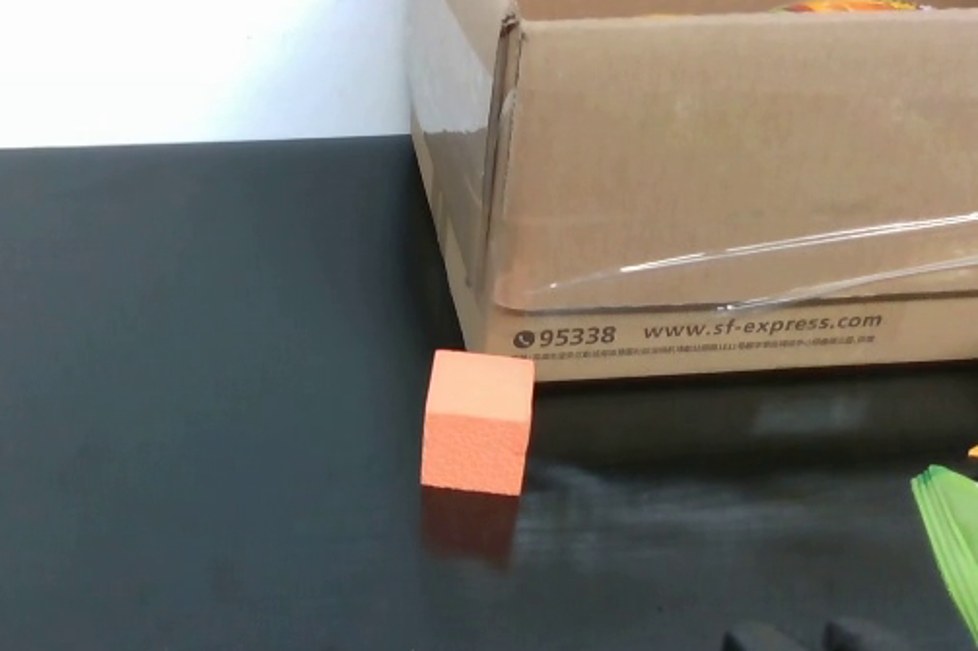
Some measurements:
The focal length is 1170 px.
What's the actual width across the orange cube seen at (x=479, y=418)?
Answer: approximately 38 mm
How far into the scene is the orange cube seen at (x=479, y=418), counting from the camera?
Answer: approximately 414 mm
